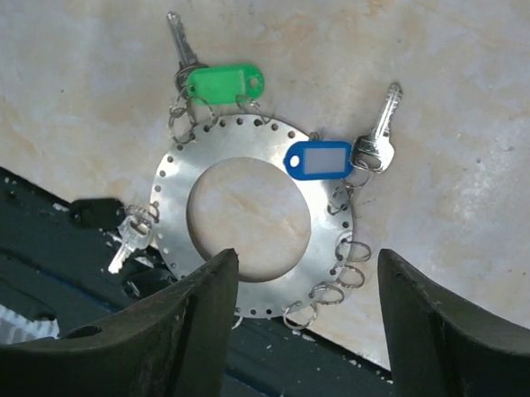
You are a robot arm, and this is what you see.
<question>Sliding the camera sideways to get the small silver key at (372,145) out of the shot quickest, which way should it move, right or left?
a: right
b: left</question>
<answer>b</answer>
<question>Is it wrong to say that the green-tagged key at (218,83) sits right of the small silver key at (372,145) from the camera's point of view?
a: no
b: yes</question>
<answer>b</answer>
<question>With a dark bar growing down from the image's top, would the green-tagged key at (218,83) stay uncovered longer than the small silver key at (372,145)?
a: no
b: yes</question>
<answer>a</answer>
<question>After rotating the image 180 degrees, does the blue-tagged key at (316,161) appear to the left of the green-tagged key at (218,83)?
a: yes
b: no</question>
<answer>a</answer>
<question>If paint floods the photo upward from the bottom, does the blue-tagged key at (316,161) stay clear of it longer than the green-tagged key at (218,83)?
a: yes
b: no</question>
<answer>b</answer>
